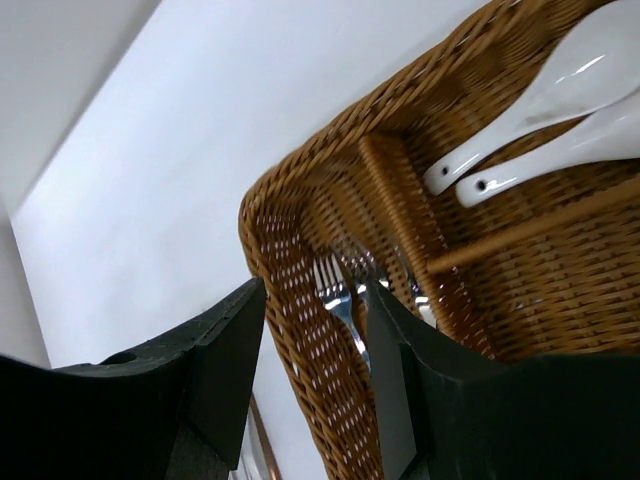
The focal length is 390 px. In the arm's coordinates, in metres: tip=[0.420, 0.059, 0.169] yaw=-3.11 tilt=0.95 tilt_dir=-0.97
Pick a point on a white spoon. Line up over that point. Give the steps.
White spoon: pixel (590, 72)
Where the gripper would land: (417, 256)
Offset right in the picture ≈ 0.074 m
Offset up in the picture ≈ 0.095 m
Picture right, in the arm's axes = (cos(yaw), sin(yaw)) = (cos(-3.11), sin(-3.11)) = (-1.000, -0.032)
Picture up, in the arm's axes = (-sin(yaw), cos(yaw)) = (0.032, -1.000)
Move = offset right × picture right + offset up × picture up = 0.074 × (-1.000, -0.032) + 0.095 × (0.032, -1.000) = (-0.071, -0.097) m
New position = tip + move = (0.420, 0.059) + (-0.071, -0.097) = (0.349, -0.038) m
Distance to move = √((-0.071)² + (-0.097)²) = 0.120 m
Lined up before the move (within 0.02 m)? 0.120 ≥ 0.02, so no
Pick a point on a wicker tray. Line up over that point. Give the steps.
Wicker tray: pixel (530, 272)
Where the gripper would land: (417, 256)
Offset right in the picture ≈ 0.049 m
Offset up in the picture ≈ -0.012 m
Picture right, in the arm's axes = (cos(yaw), sin(yaw)) = (cos(-3.11), sin(-3.11)) = (-1.000, -0.032)
Picture up, in the arm's axes = (-sin(yaw), cos(yaw)) = (0.032, -1.000)
Move = offset right × picture right + offset up × picture up = 0.049 × (-1.000, -0.032) + (-0.012) × (0.032, -1.000) = (-0.049, 0.010) m
New position = tip + move = (0.420, 0.059) + (-0.049, 0.010) = (0.371, 0.069) m
Distance to move = √((-0.049)² + 0.010²) = 0.050 m
Lined up before the move (within 0.02 m)? 0.050 ≥ 0.02, so no
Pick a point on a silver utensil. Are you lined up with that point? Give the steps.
Silver utensil: pixel (332, 289)
Where the gripper would land: (417, 256)
Offset right in the picture ≈ -0.085 m
Offset up in the picture ≈ -0.038 m
Picture right, in the arm's axes = (cos(yaw), sin(yaw)) = (cos(-3.11), sin(-3.11)) = (-1.000, -0.032)
Picture up, in the arm's axes = (-sin(yaw), cos(yaw)) = (0.032, -1.000)
Move = offset right × picture right + offset up × picture up = -0.085 × (-1.000, -0.032) + (-0.038) × (0.032, -1.000) = (0.084, 0.041) m
New position = tip + move = (0.420, 0.059) + (0.084, 0.041) = (0.504, 0.100) m
Distance to move = √(0.084² + 0.041²) = 0.093 m
Lined up (within 0.02 m)? 0.093 ≥ 0.02, so no
